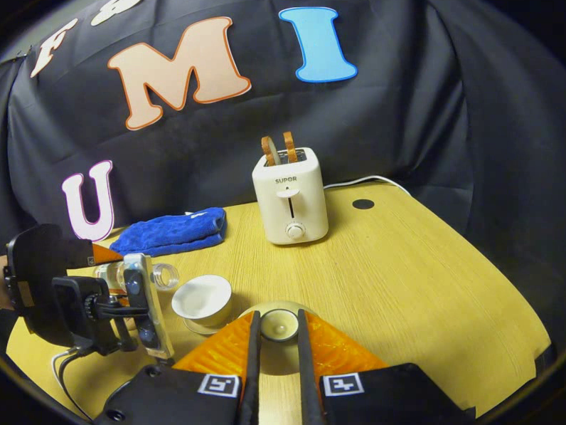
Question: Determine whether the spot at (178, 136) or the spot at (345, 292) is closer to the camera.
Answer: spot at (345, 292)

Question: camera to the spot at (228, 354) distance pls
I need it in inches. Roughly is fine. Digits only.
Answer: 3

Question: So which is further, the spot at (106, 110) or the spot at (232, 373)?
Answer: spot at (106, 110)

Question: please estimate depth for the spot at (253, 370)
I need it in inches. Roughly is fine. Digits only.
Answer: 3

